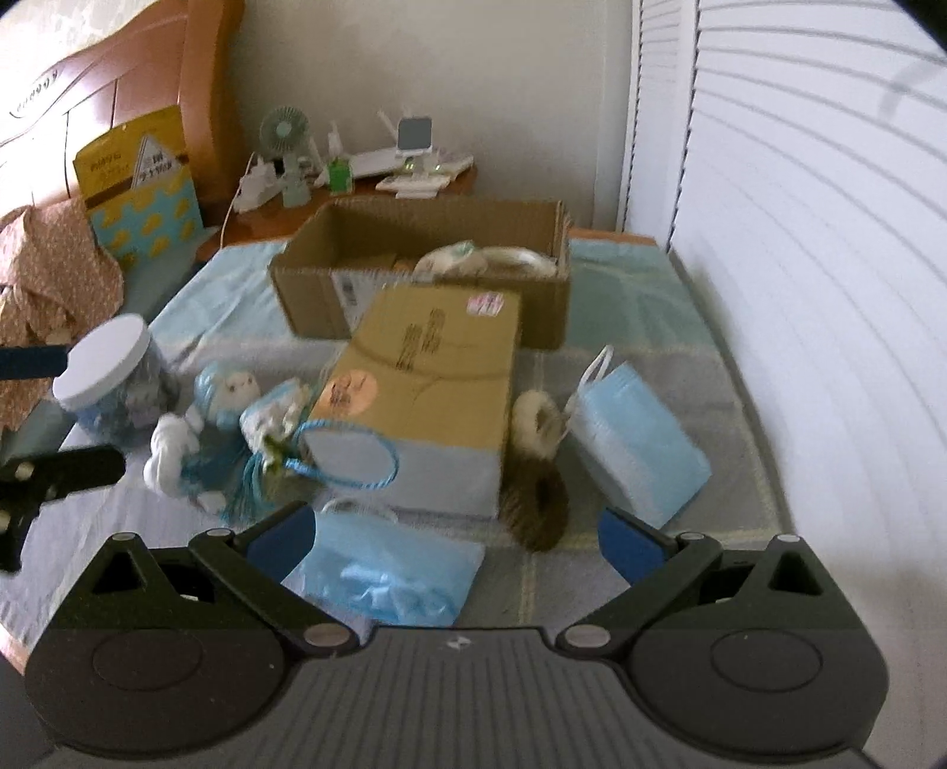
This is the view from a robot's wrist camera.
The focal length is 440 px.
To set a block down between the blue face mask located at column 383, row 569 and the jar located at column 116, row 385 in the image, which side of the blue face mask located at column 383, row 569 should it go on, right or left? left
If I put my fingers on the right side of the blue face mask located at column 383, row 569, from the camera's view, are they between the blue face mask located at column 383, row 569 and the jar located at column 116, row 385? no
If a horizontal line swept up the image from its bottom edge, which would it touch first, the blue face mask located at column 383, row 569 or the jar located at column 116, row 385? the blue face mask
